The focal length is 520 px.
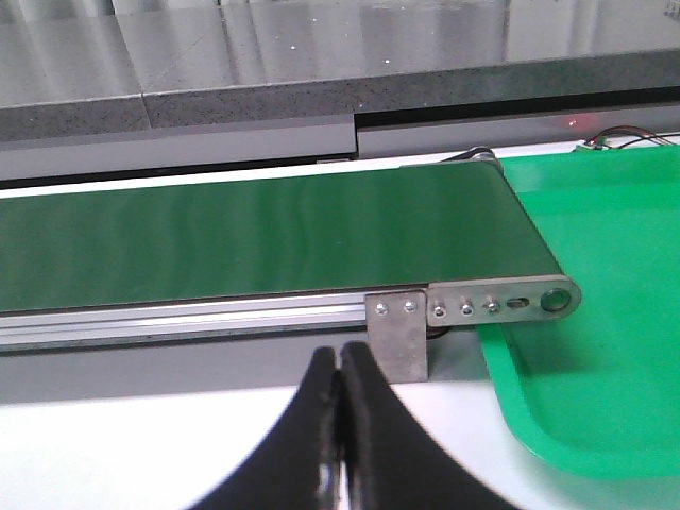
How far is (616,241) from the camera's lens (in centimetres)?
41.6

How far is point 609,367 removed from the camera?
1.020 feet

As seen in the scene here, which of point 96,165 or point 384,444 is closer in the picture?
point 384,444

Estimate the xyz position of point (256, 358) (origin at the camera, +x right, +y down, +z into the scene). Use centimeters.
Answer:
(-5.3, 7.7, 34.8)

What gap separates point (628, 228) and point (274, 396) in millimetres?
315

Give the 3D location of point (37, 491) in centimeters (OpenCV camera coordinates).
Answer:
(-15.8, 13.1, 27.8)

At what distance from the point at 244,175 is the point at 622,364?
41.9cm

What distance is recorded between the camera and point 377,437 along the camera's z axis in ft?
0.253

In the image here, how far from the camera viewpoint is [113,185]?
59.6cm

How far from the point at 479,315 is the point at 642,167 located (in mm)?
300

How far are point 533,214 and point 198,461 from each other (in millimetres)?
337

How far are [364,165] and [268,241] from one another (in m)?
0.279

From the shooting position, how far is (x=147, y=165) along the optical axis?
60.3 cm

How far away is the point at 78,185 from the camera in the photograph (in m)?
0.608

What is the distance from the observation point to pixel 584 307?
355mm

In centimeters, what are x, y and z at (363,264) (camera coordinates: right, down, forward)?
(1.6, 1.2, 30.6)

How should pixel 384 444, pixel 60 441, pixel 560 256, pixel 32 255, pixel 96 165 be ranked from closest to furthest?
pixel 384 444, pixel 60 441, pixel 32 255, pixel 560 256, pixel 96 165

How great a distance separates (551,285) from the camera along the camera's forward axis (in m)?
0.278

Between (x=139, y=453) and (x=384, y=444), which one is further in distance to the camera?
(x=139, y=453)

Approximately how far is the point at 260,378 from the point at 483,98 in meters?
0.381

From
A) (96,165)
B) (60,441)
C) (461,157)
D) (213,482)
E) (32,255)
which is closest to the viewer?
(213,482)

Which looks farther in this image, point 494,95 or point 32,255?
point 494,95

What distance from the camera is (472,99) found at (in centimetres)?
55.2
